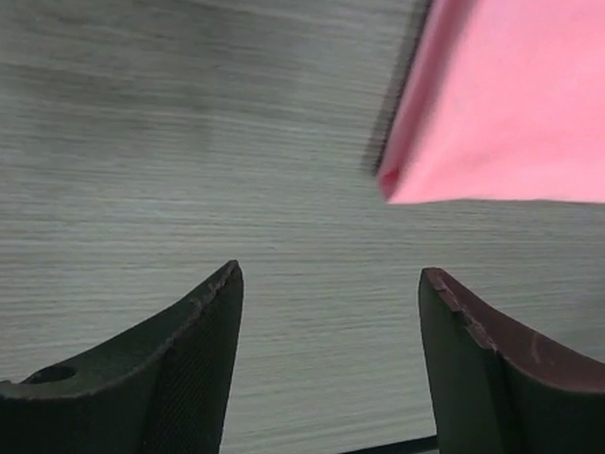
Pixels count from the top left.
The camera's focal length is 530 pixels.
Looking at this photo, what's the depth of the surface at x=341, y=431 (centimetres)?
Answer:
32.4 centimetres.
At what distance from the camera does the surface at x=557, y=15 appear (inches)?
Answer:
6.9 inches.
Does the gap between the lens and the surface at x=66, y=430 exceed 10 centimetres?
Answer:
No.
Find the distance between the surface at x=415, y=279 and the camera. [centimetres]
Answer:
25.2 centimetres.
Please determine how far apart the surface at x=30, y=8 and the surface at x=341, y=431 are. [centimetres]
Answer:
27.6 centimetres.
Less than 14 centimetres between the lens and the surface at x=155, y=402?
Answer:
Yes.
